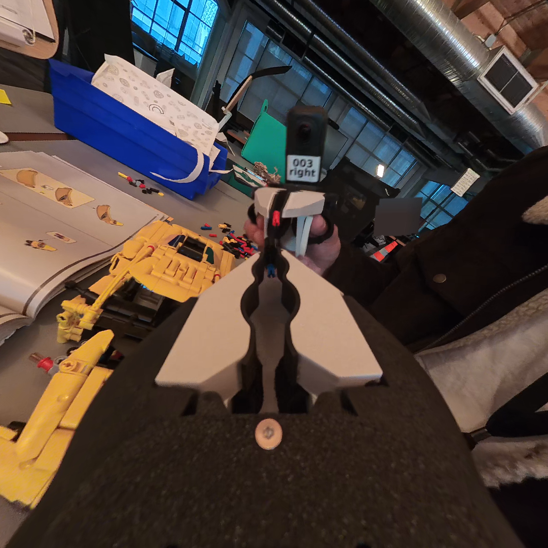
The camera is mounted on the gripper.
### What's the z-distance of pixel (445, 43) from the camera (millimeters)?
Roughly 2589 millimeters.

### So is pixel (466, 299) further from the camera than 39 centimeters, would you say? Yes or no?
No.

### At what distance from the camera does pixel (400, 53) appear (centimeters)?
Roughly 399.0 centimeters.

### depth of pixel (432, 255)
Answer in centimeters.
Roughly 34.2 centimeters.

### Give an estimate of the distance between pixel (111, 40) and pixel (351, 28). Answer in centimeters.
Roughly 493.6 centimeters.

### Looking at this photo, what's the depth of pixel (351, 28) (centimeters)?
Roughly 407.3 centimeters.

